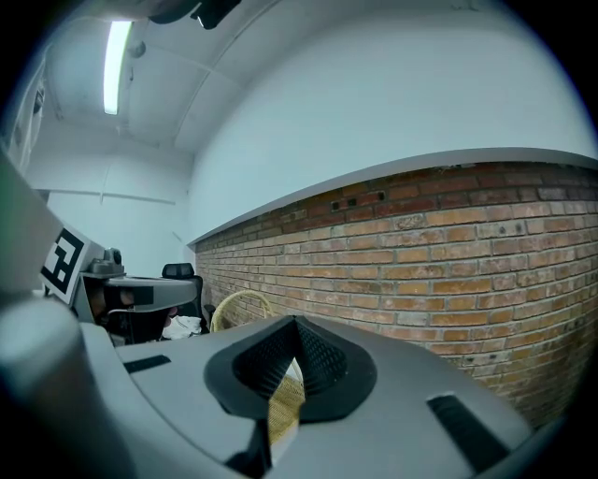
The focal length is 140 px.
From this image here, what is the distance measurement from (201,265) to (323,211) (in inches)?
74.02

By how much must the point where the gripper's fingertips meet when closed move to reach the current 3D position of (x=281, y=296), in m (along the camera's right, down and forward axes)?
(-0.080, 0.213, 0.683)

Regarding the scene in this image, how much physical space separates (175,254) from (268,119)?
224.8cm

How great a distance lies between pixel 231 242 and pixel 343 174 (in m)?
1.065

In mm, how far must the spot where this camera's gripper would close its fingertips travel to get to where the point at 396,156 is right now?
500

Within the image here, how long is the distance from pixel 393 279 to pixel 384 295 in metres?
0.070

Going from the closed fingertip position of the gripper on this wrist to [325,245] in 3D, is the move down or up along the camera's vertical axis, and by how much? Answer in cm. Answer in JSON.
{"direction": "up", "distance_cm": 7.2}

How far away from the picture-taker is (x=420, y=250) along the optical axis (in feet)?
1.307

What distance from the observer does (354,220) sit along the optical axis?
54.9 cm

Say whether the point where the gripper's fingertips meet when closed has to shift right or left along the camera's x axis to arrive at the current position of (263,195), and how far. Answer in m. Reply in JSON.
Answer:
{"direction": "left", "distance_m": 0.161}

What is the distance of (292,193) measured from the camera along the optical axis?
573mm

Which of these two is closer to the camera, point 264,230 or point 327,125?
point 327,125

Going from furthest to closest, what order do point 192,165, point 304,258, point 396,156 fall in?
point 192,165, point 304,258, point 396,156

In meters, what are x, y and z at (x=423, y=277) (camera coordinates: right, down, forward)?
(0.438, 0.095, 0.389)

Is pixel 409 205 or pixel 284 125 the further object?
pixel 284 125

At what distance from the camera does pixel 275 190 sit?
636 mm

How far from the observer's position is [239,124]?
94.3cm

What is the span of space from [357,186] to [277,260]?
22.11 inches

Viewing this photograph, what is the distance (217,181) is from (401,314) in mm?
1564

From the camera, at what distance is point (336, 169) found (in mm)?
447

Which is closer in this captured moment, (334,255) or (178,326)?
(334,255)

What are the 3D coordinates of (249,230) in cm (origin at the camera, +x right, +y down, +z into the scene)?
(-35.3, -14.1, 100.6)

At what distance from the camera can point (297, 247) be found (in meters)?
0.727

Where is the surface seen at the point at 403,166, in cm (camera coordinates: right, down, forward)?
(34.7, -27.1, 36.0)

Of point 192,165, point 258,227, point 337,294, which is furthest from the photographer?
point 192,165

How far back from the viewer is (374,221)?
0.502m

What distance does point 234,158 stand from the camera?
0.934 metres
